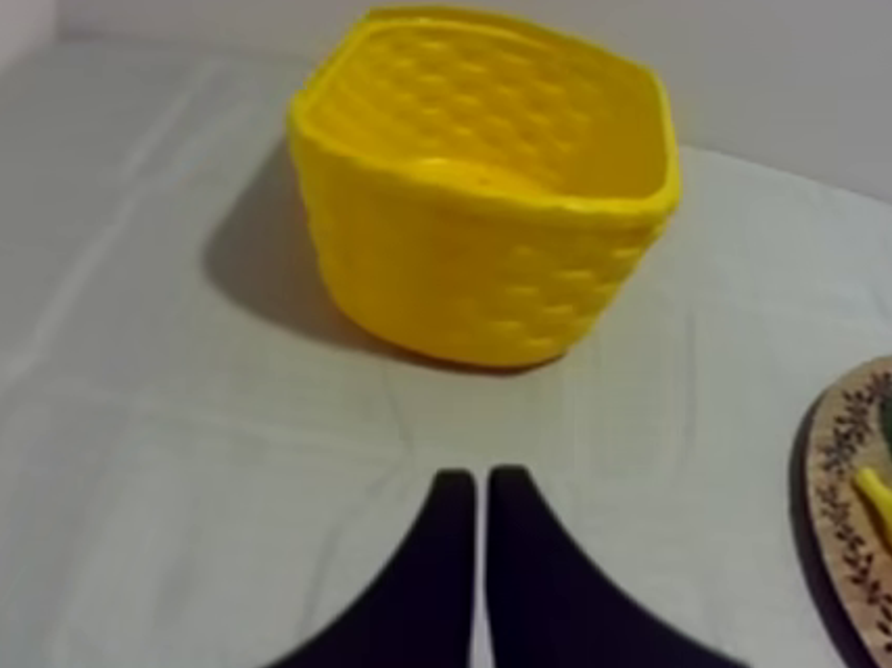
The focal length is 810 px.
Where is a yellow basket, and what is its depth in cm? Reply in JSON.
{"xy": [481, 136], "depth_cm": 55.1}
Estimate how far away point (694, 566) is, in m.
0.346
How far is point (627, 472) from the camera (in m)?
0.386
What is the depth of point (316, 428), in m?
0.372
